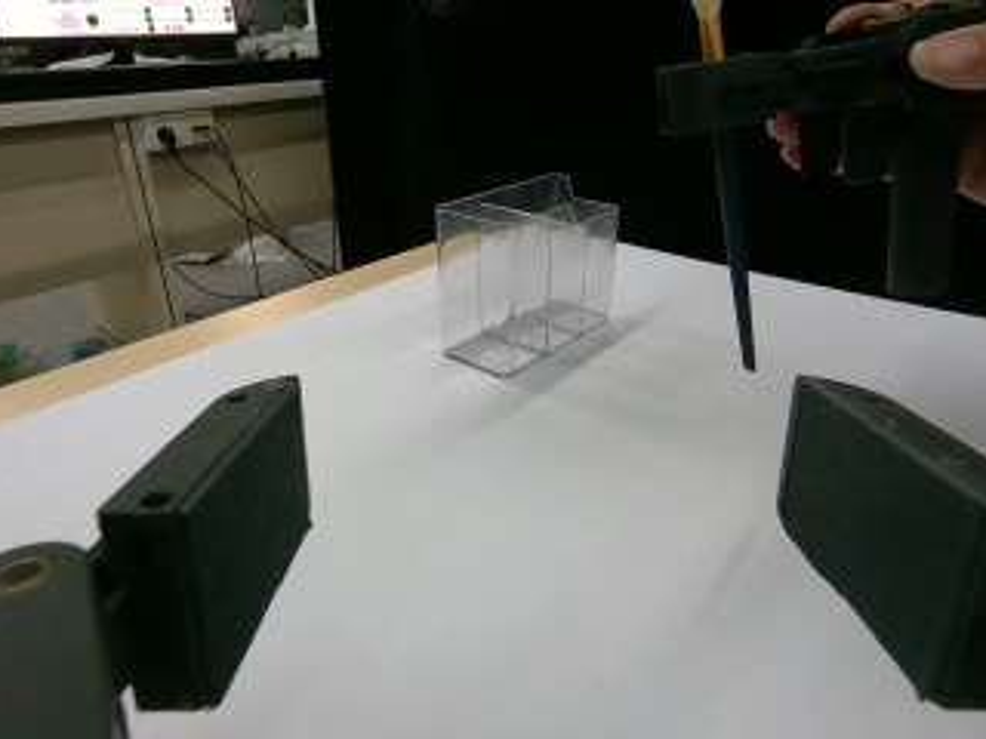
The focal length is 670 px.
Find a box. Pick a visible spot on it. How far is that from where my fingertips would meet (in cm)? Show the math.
Where the fingertips would meet: pixel (549, 413), depth: about 11.4 cm
Box: pixel (528, 238), depth: about 39.5 cm
Forward = object depth - fingertip depth = 39.5 - 11.4 = 28.1 cm
Right of the fingertips: about 1.1 cm
Down from the fingertips: about -8.5 cm
Straight-line distance = sqrt(forward^2 + right^2 + down^2) = sqrt(28.1^2 + 1.1^2 + (-8.5)^2) = 29.4 cm
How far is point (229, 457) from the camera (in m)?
0.073
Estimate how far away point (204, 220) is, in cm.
163.5
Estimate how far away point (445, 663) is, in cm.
23.9
